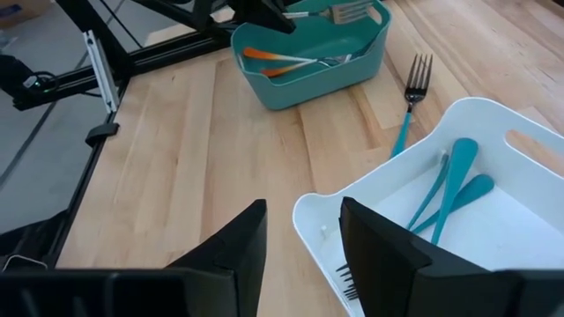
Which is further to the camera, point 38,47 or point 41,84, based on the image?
point 38,47

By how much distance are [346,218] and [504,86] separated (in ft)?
1.19

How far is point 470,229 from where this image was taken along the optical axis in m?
0.25

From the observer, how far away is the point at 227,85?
0.49 meters

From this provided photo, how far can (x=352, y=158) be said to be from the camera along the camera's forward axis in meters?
0.33

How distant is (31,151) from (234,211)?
2005 mm

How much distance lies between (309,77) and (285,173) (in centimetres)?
13.7

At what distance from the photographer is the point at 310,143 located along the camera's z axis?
1.188 feet

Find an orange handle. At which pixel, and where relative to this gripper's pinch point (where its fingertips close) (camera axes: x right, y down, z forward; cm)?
(268, 54), offset (-2.9, -18.5, 33.8)

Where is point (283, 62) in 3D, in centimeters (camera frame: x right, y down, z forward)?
(0.5, -15.6, 45.3)

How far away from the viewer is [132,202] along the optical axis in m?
0.38

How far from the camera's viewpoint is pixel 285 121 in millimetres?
397

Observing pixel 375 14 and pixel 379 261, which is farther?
pixel 375 14

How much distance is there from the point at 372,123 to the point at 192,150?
0.25 m

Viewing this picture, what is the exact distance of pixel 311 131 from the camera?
0.37m

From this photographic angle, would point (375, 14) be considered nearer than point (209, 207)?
No

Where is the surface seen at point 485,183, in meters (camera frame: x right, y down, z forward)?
(0.192, 0.022, 0.264)

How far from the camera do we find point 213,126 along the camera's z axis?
1.415 feet
